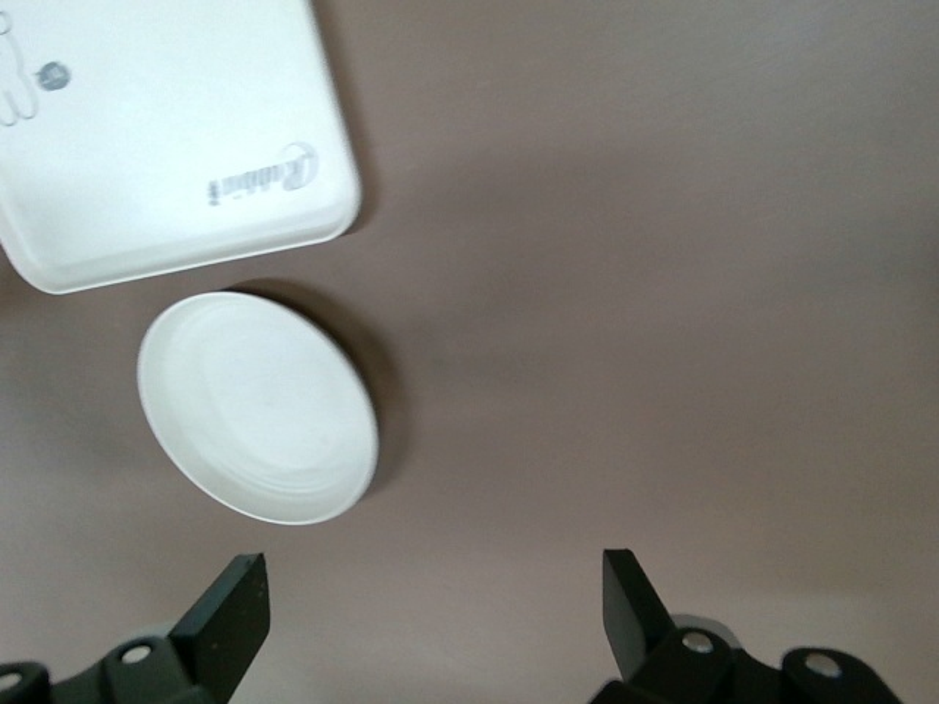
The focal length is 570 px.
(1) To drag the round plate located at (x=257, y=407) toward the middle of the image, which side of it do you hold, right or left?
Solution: right
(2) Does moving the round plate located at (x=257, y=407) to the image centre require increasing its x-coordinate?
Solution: yes
